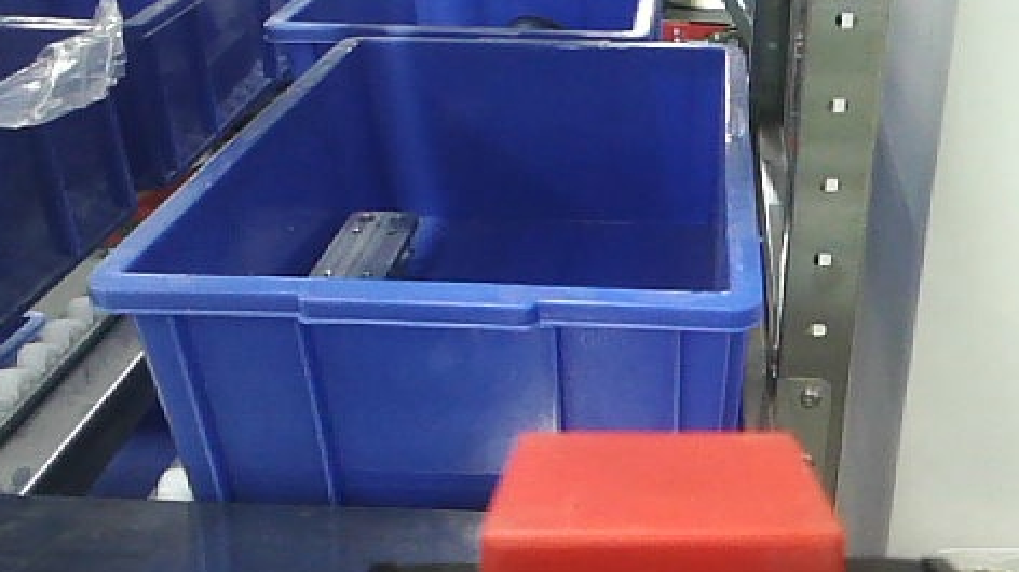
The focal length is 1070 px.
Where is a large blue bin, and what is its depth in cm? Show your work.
Location: (534, 331)
Endpoints: (96, 273), (761, 273)
Size in pixels = 761 − 96 = 665 px
True size ≈ 34.3 cm
Distance from the camera = focal length × true size / size in pixels = 1070 × 34.3 / 665 = 55.2 cm
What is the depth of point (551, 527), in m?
0.088
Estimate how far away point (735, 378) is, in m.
0.569
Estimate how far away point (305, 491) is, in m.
0.607
